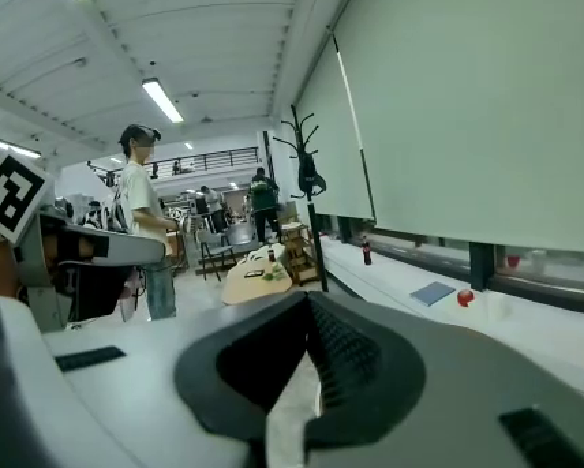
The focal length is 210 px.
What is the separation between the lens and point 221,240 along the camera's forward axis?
3.485m

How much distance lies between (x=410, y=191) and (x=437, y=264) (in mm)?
518

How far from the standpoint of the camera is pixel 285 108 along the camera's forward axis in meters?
2.978

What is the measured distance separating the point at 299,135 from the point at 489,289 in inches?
61.51

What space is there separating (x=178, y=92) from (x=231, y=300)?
290.8 cm

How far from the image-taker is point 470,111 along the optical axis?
0.577 m

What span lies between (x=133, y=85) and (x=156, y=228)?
7.643 ft

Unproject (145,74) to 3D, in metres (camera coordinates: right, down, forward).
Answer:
(-1.872, -1.826, 1.795)

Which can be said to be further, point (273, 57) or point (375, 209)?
point (273, 57)

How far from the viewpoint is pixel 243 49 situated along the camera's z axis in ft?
5.927

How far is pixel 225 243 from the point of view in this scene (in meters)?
3.507

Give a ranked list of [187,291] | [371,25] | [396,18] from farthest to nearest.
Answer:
1. [187,291]
2. [371,25]
3. [396,18]

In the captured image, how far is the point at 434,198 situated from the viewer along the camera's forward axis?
934mm

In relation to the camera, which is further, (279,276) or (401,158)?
(279,276)

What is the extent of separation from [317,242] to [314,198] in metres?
1.494

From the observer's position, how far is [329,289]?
7.399 feet

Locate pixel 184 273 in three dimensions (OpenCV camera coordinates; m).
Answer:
(-1.981, 0.775, 3.728)

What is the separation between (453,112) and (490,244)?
2.221ft

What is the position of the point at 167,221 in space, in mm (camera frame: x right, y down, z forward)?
(-777, -54, 1209)

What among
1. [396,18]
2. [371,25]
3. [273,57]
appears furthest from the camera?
[273,57]

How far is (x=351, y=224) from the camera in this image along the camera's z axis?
239.4 centimetres

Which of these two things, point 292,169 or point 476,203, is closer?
point 476,203

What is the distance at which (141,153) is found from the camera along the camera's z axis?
1173 millimetres
